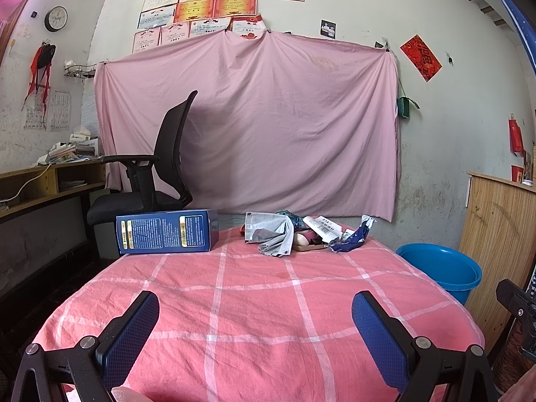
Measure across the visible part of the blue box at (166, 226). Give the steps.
Real size: about 7.6 cm
Endpoints: (166, 211), (168, 252)
Apparent size = sqrt((168 - 166)^2 + (252 - 211)^2) = 41 px
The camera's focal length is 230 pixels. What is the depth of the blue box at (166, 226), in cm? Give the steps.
Distance = focal length * real size / apparent size = 230 * 7.6 / 41 = 42.6 cm
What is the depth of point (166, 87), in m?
1.111
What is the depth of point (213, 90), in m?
1.132
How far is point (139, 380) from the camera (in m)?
0.156
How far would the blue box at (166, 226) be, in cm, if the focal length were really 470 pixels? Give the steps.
Distance = focal length * real size / apparent size = 470 * 7.6 / 41 = 87.1 cm
